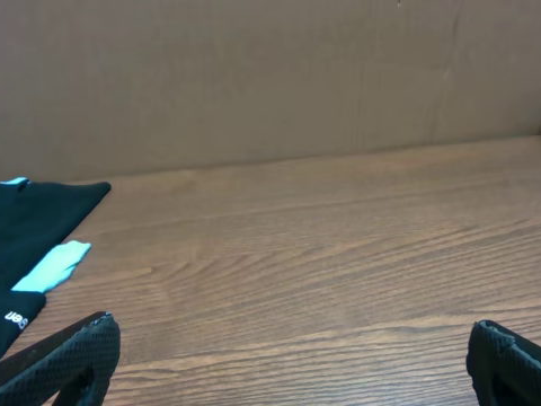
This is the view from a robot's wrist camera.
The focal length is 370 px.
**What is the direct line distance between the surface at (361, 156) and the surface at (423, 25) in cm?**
about 21.9 centimeters

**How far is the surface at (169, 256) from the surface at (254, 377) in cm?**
about 18.6 centimeters

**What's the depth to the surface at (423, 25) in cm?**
about 53.3 centimeters

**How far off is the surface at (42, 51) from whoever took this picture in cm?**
about 51.4 centimeters

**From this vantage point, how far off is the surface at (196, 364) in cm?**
about 29.0 centimeters

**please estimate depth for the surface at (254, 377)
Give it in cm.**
about 27.5 centimeters

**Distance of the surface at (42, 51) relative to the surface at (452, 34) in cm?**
about 59.3 centimeters

